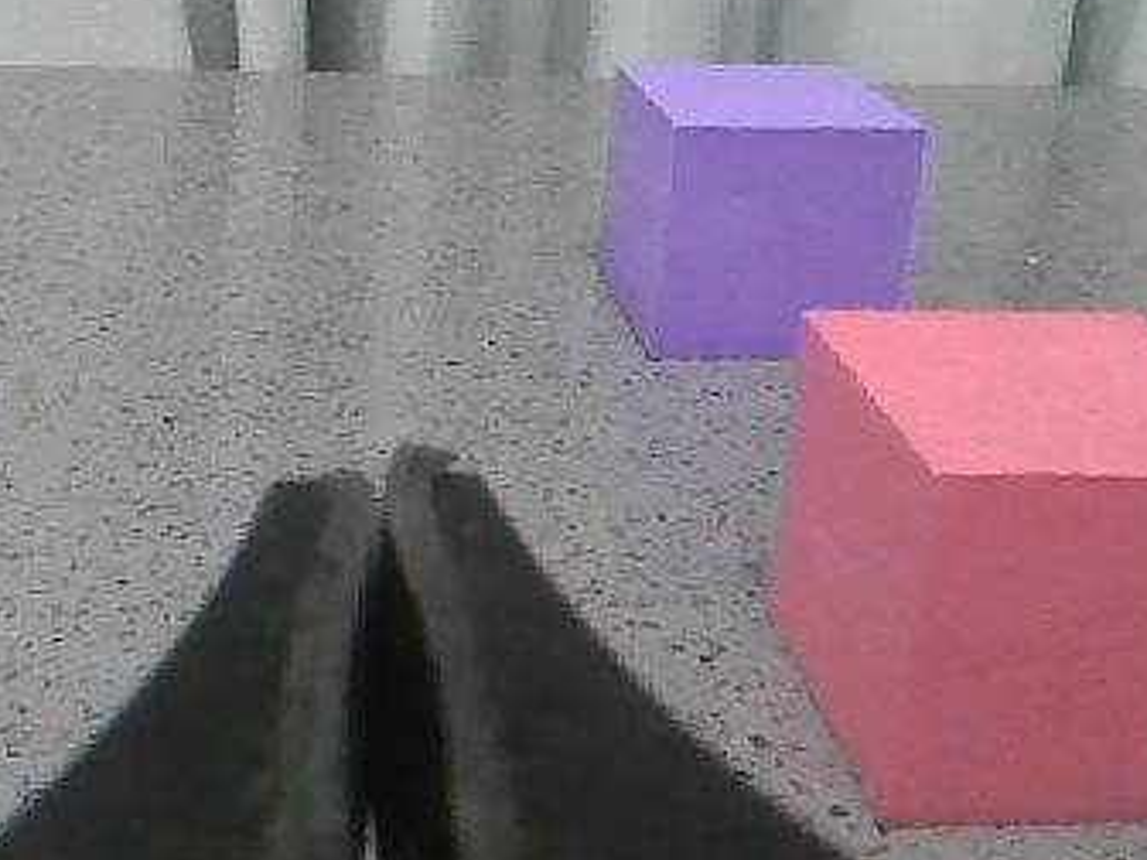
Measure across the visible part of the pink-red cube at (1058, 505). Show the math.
Physical size ≈ 8.1 cm
Edges: (1058, 315), (1058, 820)
Size in the image = 820 − 315 = 505 px
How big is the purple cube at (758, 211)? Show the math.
Physical size ≈ 7.9 cm
Edges: (606, 207), (913, 216)
Size in the image = √((913 − 606)² + (216 − 207)²) = 307 px
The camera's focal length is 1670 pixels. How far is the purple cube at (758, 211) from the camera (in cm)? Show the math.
Depth = focal length × physical size ÷ size in the image = 1670 × 7.9 ÷ 307 = 43.0 cm
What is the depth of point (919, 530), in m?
0.239
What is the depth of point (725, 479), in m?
0.351
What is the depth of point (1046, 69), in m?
0.682
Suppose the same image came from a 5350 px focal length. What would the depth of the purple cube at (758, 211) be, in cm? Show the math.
Depth = focal length × physical size ÷ size in the image = 5350 × 7.9 ÷ 307 = 137.7 cm
